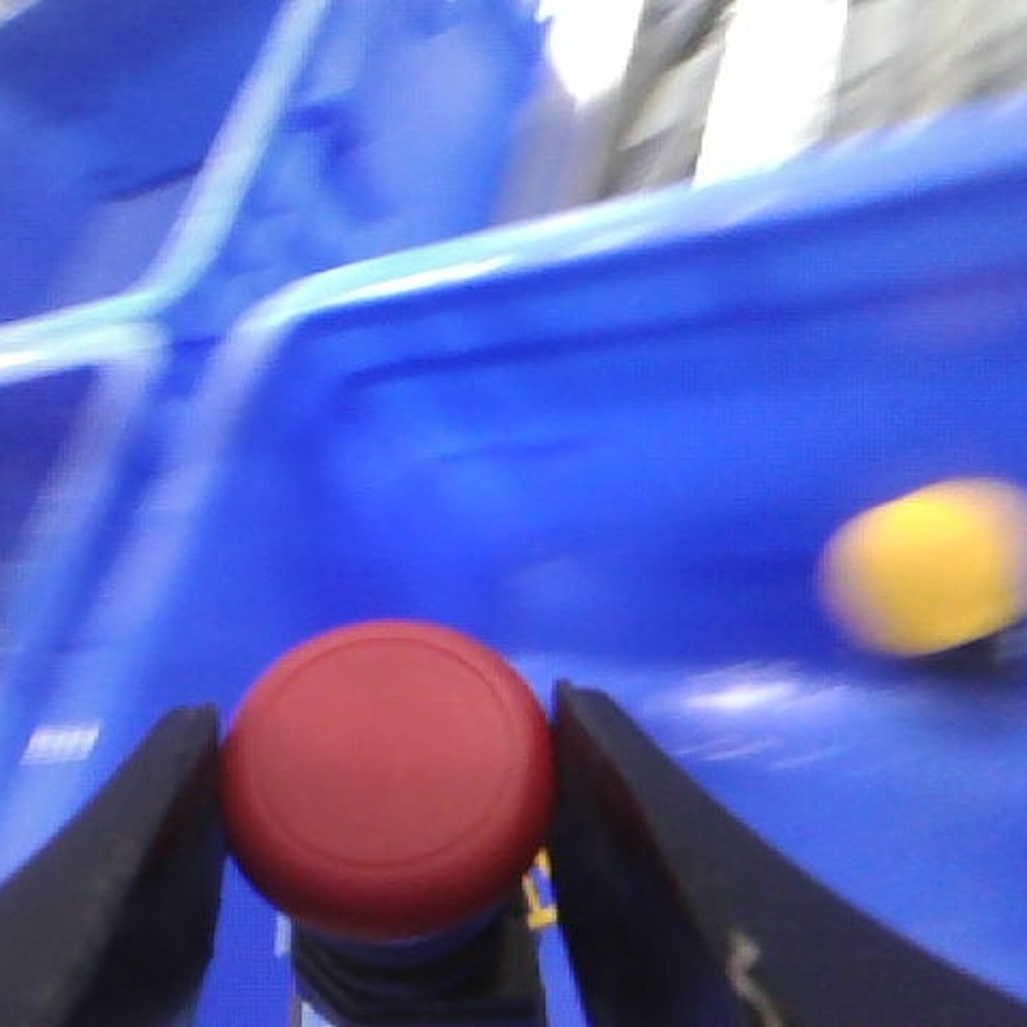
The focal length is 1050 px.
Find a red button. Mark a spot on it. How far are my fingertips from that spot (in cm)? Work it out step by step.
Where the fingertips would meet: at (392, 778), depth ≈ 11.7 cm
Red button: at (388, 749), depth ≈ 12.0 cm
Ahead = object depth − fingertip depth = 12.0 − 11.7 = 0.3 cm
Right of the fingertips ≈ 0.0 cm
Down from the fingertips ≈ -0.2 cm
Straight-line distance = √(ahead² + right² + down²) = √(0.3² + 0.0² + (-0.2)²) = 0.4 cm
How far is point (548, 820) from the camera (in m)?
0.117
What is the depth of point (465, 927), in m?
0.124
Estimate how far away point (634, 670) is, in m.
0.367
